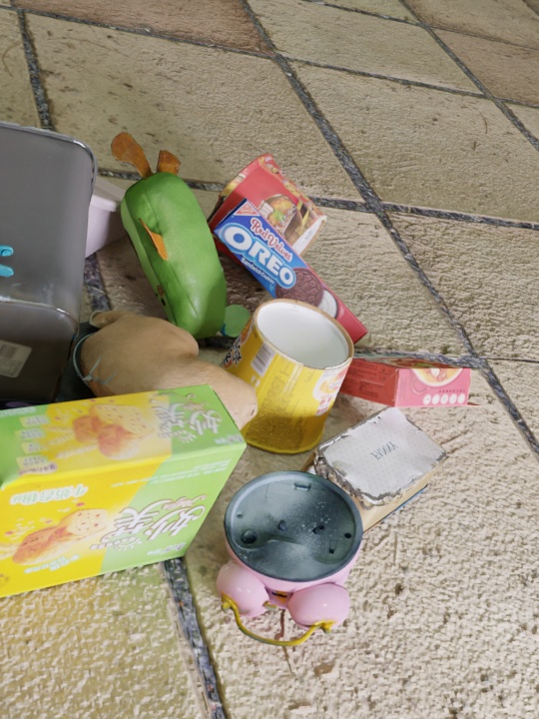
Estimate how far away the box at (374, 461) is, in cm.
91.0
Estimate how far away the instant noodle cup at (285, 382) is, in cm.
95.0
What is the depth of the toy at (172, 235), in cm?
102.3
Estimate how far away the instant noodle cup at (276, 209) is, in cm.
113.9
